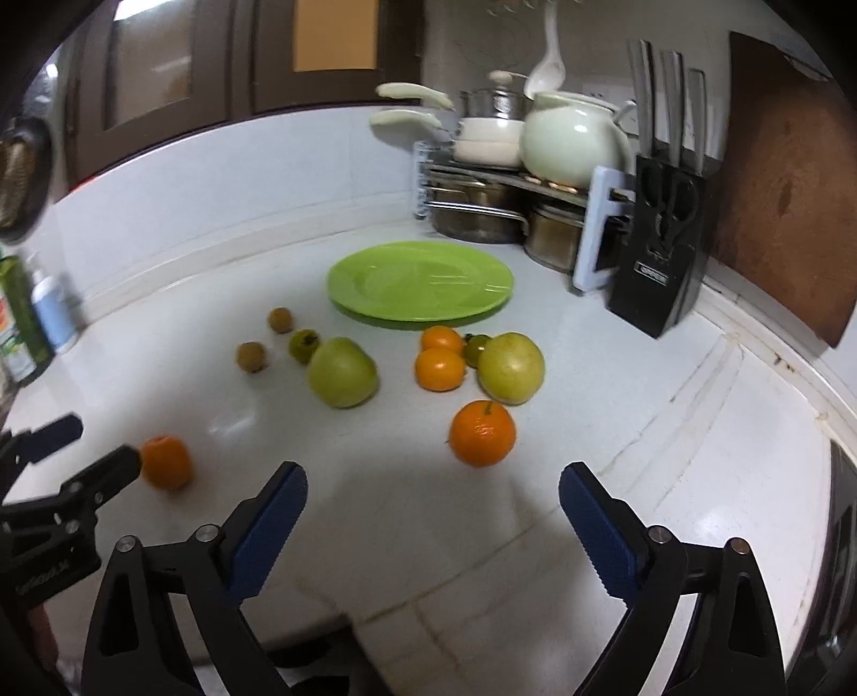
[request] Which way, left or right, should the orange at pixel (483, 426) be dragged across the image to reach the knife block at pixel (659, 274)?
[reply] right
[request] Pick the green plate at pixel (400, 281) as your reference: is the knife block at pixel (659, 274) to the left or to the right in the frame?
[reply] right
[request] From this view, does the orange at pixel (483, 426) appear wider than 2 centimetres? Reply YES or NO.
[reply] YES
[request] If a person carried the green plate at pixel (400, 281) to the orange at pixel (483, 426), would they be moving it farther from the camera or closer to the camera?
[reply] closer
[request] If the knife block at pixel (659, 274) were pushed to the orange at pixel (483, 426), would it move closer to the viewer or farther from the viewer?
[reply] closer
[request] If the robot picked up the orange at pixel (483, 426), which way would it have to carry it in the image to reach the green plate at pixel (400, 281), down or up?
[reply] up
